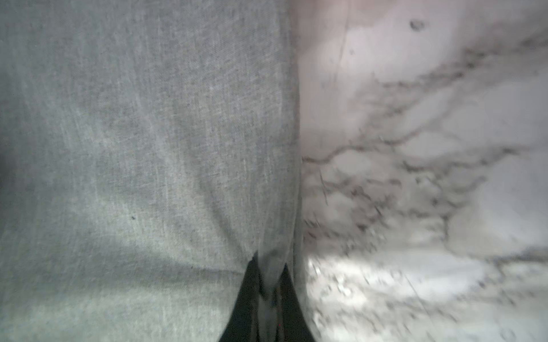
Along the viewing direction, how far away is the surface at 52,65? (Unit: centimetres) 9.4 cm
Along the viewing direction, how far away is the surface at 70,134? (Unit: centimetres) 9.5 cm
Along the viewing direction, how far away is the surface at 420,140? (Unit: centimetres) 9.1 cm
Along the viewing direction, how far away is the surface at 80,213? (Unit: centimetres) 9.8 cm
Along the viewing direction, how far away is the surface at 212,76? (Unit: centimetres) 8.4 cm
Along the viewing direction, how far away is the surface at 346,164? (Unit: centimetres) 9.9 cm
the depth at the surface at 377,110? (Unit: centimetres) 9.3 cm
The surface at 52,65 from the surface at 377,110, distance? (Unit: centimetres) 16.0 cm
